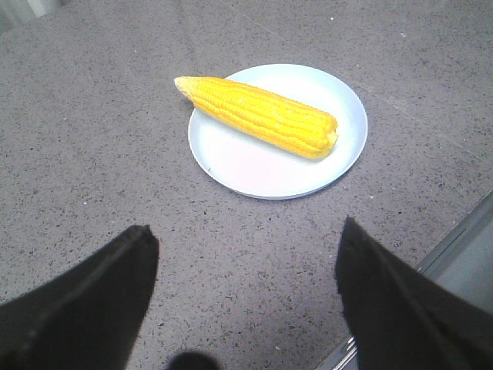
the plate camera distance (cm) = 37.9
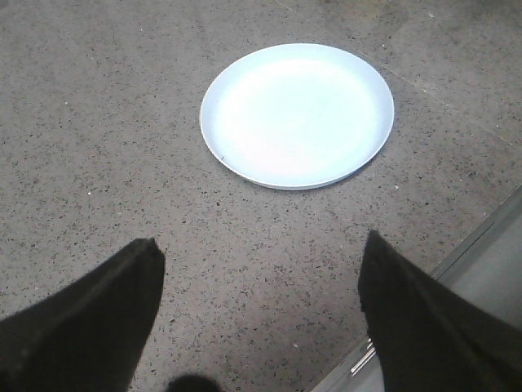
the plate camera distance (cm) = 40.1
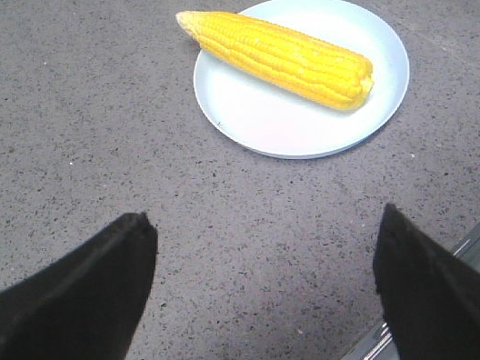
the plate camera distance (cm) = 37.4
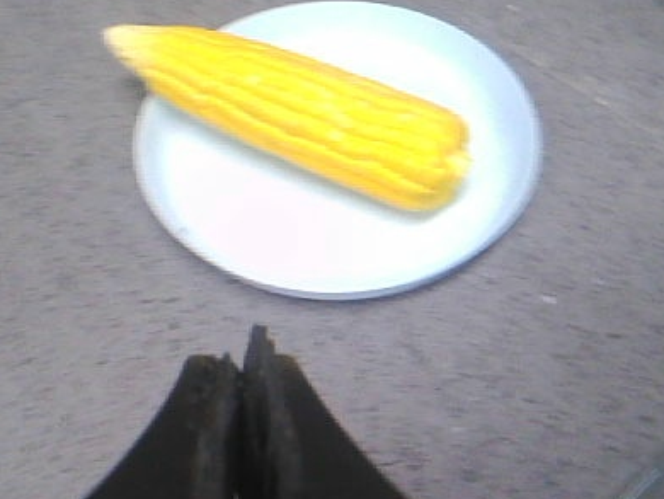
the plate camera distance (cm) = 37.8
